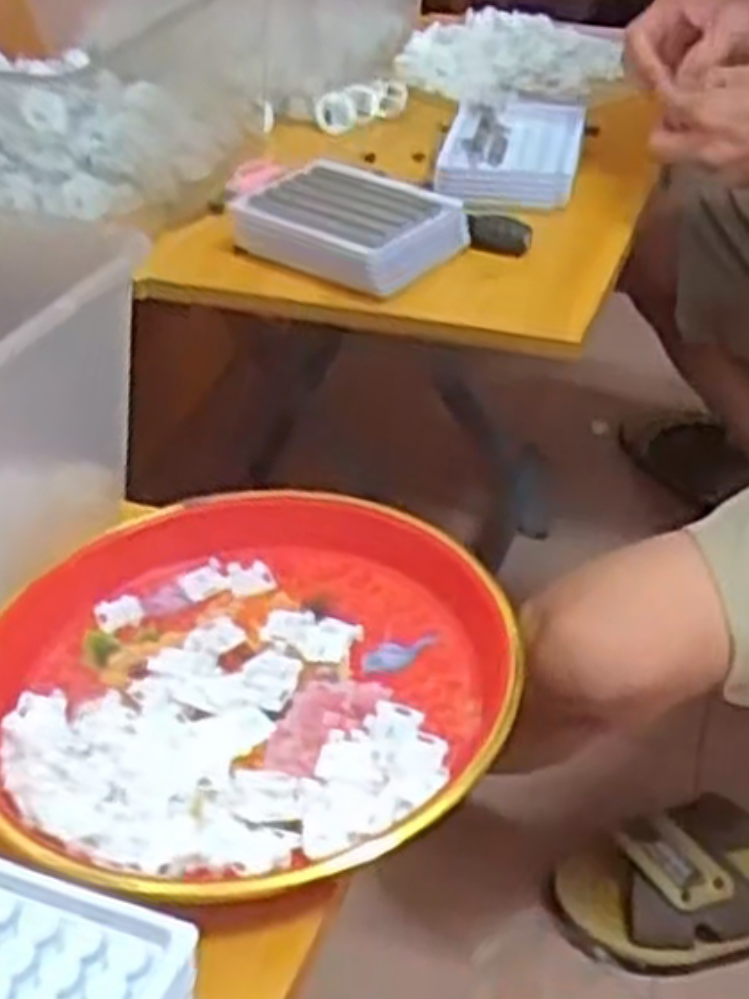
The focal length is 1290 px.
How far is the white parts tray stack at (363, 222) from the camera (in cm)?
87.1
